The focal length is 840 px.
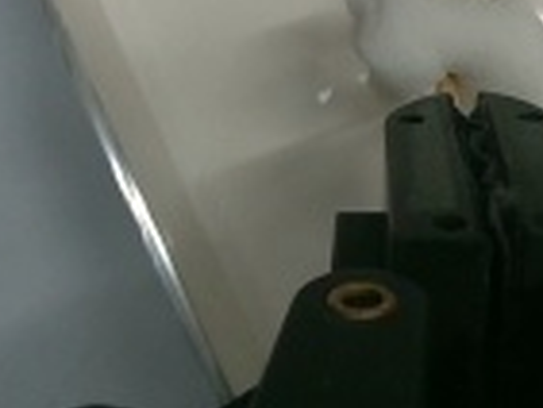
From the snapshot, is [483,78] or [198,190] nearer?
[483,78]

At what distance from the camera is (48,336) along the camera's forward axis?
0.123m

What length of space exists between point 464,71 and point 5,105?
72 mm

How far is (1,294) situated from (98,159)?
2.4 cm

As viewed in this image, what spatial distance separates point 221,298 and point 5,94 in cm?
4.8

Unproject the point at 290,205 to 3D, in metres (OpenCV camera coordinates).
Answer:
(0.003, 0.000, 0.129)

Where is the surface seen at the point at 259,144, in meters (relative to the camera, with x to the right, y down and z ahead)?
(-0.001, -0.009, 0.132)

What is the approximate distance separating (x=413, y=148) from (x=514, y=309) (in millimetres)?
23

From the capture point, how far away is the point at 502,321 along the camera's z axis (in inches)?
2.98

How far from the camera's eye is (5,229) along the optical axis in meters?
0.128

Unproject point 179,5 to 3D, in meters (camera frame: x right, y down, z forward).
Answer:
(-0.015, -0.033, 0.140)

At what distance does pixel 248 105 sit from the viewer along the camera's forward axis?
0.134 metres

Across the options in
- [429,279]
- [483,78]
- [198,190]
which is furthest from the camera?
[198,190]

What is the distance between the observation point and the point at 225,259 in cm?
12.5

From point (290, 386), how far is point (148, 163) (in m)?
0.068

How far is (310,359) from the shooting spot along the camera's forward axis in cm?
6.4

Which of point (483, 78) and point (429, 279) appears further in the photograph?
point (483, 78)

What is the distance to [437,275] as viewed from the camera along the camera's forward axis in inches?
2.99

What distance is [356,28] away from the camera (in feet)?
0.353

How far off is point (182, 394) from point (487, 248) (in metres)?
0.060

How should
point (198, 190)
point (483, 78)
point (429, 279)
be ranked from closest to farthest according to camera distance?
point (429, 279) < point (483, 78) < point (198, 190)

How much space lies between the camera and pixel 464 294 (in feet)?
0.247
